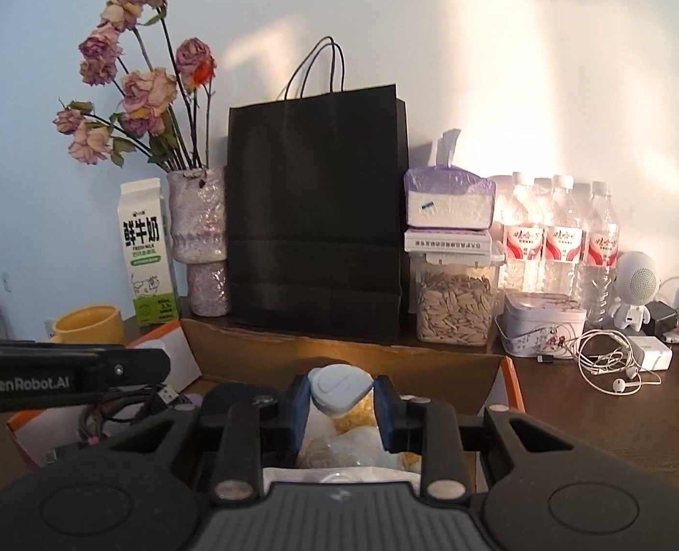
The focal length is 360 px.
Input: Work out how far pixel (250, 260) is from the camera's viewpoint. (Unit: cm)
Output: 51.7 cm.
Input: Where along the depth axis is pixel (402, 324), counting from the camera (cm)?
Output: 48.4 cm.
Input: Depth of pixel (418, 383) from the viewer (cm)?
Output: 29.4 cm.
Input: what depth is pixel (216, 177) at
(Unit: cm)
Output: 50.8 cm.
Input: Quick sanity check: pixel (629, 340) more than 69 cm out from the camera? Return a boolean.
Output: False
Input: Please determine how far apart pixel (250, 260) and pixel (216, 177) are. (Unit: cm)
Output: 13.7 cm.
